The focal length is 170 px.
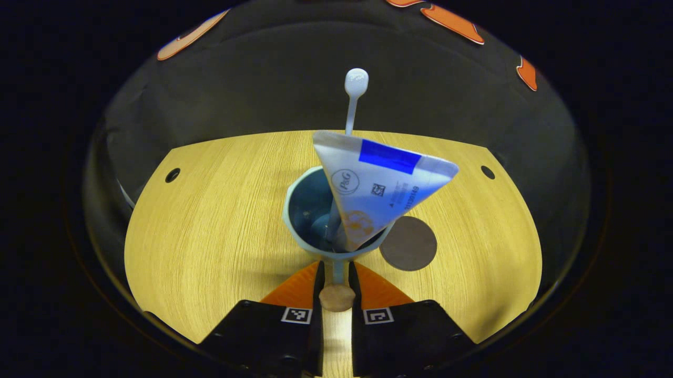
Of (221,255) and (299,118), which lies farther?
(299,118)

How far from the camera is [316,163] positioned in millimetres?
340

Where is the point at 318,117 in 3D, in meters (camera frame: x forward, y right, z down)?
(0.366, -0.042, -0.202)

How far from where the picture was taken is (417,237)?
0.237 metres

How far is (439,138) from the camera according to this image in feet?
1.407

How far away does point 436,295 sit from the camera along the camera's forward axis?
6.80 inches

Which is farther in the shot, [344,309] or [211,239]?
[211,239]

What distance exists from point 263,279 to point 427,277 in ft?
0.800

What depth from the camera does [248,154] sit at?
35.6 cm

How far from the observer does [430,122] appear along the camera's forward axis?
0.372m

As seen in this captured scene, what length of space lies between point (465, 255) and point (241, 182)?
18.04 inches

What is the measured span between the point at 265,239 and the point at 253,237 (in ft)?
0.074

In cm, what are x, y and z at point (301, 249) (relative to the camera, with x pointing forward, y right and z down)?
(22.7, -5.1, 9.7)

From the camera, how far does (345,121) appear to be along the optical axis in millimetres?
381

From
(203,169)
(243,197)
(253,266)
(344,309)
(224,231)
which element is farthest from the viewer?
(203,169)

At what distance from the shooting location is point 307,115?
358 millimetres

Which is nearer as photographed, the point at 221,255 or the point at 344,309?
the point at 344,309

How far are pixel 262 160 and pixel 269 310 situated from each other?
34.5cm

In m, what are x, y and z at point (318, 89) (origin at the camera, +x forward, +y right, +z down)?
(0.295, -0.038, -0.248)

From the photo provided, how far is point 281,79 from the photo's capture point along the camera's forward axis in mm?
261

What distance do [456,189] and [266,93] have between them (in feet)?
1.605

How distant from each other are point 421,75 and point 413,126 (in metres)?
0.170

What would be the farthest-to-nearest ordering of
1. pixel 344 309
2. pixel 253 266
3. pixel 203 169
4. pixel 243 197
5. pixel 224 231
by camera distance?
pixel 203 169 > pixel 243 197 > pixel 224 231 > pixel 253 266 > pixel 344 309
